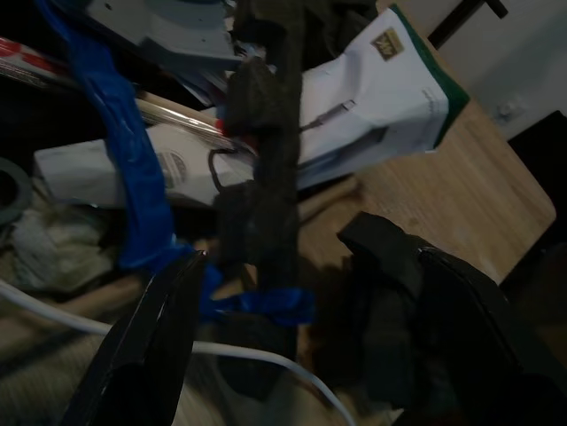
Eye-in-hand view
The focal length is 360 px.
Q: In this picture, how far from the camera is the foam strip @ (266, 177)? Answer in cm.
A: 15.8 centimeters
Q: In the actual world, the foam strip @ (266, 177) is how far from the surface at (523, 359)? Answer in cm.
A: 11.3 centimeters
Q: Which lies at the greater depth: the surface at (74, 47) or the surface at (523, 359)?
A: the surface at (74, 47)
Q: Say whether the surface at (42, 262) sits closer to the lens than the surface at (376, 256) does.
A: yes
